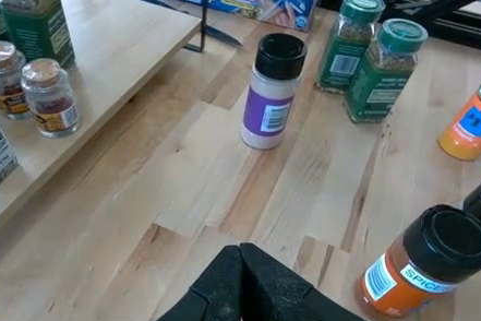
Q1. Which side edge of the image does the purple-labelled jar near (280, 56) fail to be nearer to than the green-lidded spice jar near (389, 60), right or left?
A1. right

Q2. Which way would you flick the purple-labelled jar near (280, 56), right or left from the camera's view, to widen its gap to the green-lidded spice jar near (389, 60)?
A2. left

